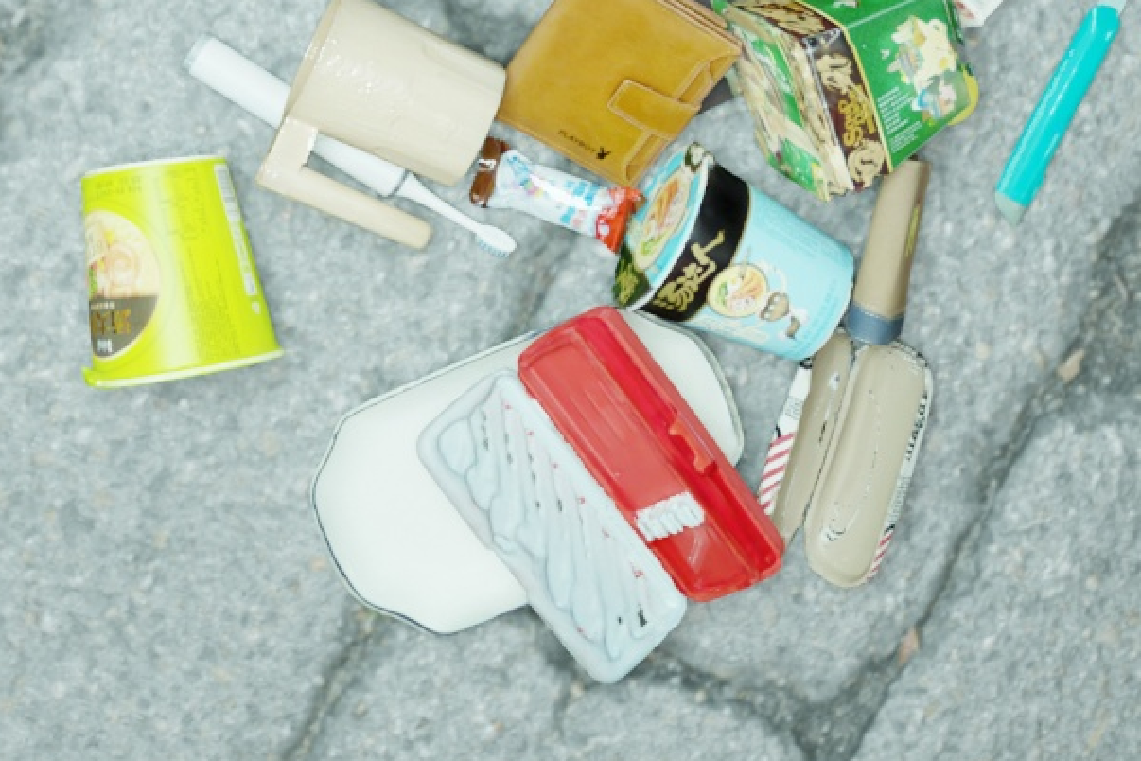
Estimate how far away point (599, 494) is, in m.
1.010
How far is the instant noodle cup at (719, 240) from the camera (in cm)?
104.8
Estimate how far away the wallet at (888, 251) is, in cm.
106.6
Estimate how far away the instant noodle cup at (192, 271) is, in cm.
99.7
